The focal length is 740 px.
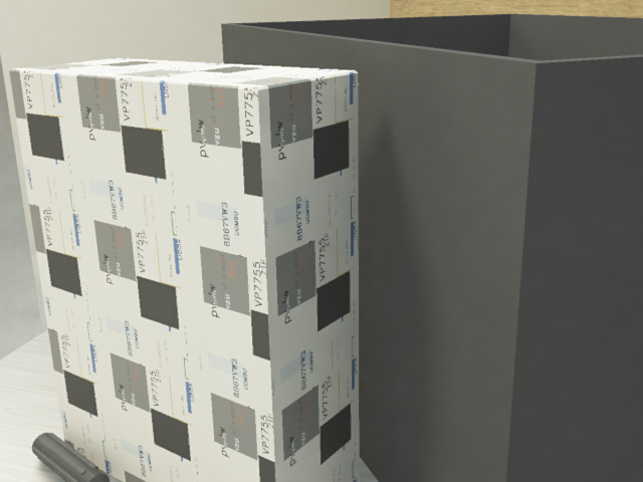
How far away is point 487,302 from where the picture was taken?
0.264m

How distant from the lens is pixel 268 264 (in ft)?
0.935

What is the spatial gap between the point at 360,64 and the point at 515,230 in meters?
0.130

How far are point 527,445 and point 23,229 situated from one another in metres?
1.445

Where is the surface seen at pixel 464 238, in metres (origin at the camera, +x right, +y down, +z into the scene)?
(0.053, -0.001, 0.273)

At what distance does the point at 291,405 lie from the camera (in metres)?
0.315

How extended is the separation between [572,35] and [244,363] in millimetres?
406

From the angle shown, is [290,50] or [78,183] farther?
[290,50]

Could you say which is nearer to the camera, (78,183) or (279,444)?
(279,444)

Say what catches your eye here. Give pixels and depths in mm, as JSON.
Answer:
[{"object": "box", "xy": [198, 264], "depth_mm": 306}]

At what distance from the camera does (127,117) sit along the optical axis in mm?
308

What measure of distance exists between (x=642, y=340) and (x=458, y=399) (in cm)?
7.2

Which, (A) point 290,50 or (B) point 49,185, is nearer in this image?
(B) point 49,185

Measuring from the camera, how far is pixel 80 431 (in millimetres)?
399

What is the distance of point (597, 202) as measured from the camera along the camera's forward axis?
0.808 ft

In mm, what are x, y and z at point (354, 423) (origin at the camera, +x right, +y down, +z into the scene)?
(16, 89, 362)

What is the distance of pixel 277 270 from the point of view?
290 millimetres

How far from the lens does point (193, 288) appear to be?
12.30 inches
